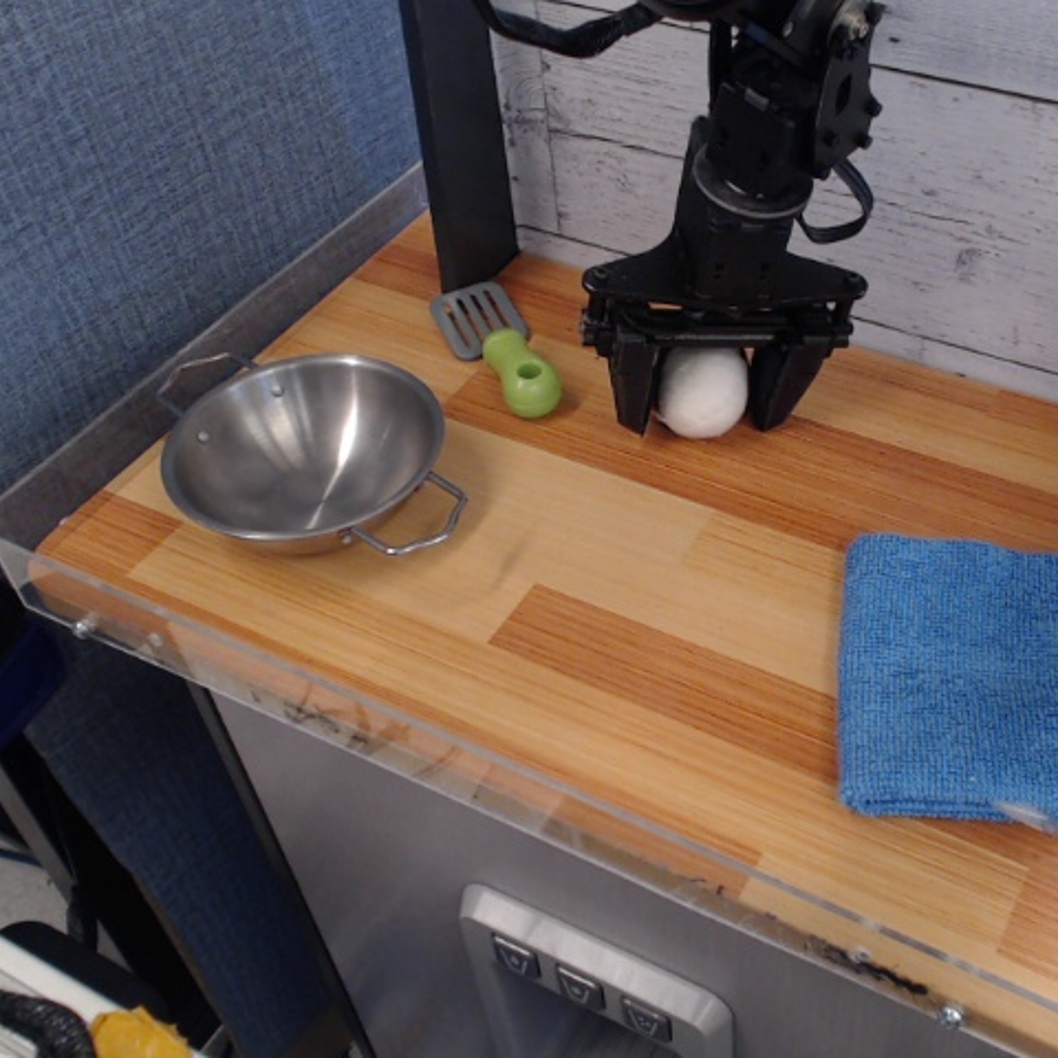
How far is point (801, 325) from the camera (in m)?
0.487
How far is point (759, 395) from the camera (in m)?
0.528
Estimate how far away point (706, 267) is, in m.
0.451
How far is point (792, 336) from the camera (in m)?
0.486
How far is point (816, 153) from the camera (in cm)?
41.2
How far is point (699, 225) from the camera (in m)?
0.452
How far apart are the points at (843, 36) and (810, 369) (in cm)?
14.3
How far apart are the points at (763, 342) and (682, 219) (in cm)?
5.4
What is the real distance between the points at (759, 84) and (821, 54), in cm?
3.5
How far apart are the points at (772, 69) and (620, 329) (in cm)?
10.3
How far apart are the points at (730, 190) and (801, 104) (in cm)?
3.7
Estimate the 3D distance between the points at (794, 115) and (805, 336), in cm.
9.7
